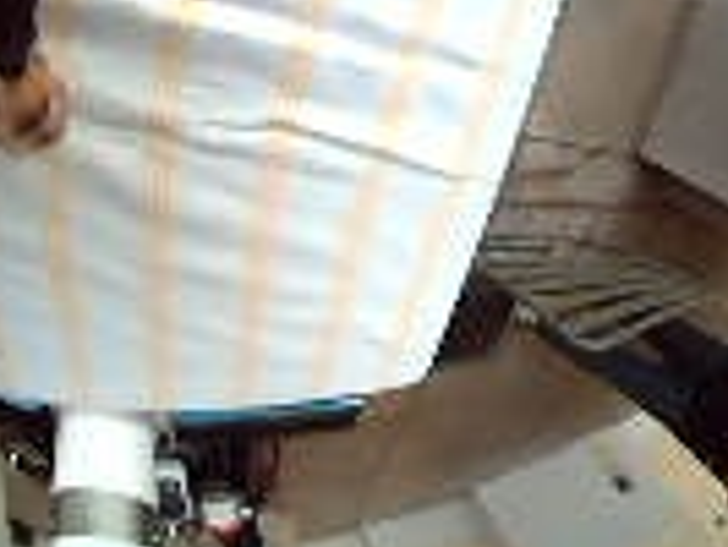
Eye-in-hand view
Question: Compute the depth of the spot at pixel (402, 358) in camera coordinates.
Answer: It's 0.386 m away.

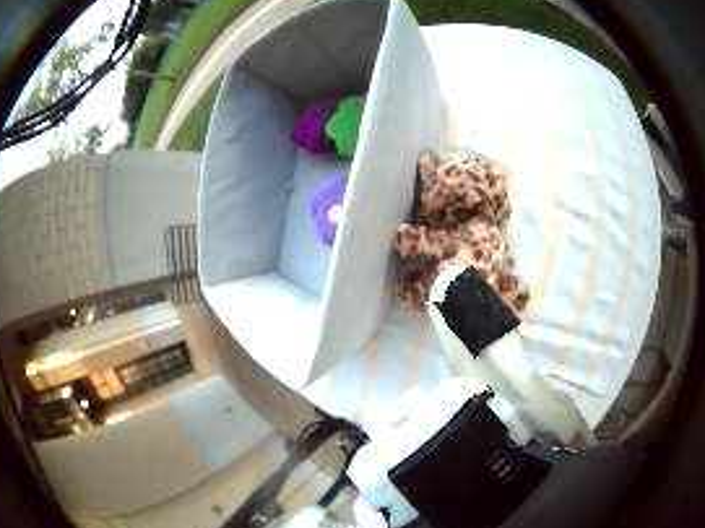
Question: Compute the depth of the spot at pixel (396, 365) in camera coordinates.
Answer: It's 0.273 m away.

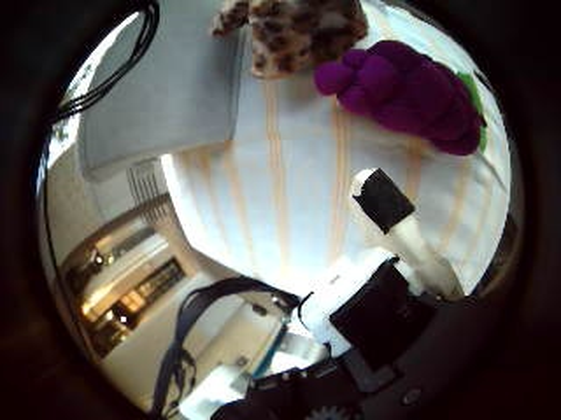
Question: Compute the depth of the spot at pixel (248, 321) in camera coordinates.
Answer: It's 2.266 m away.

